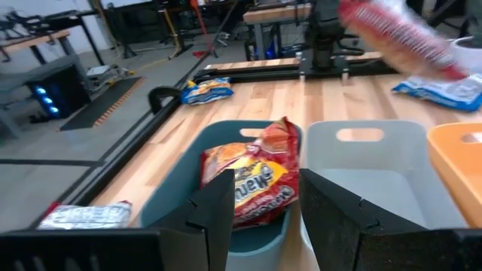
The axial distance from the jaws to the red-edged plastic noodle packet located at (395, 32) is 191 millimetres.
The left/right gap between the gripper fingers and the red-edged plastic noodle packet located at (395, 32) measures 156 millimetres right.
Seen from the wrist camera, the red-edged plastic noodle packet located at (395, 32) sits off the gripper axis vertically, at 74 millimetres up.
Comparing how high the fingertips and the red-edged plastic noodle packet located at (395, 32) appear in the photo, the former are lower.
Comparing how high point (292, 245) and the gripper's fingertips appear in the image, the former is lower.
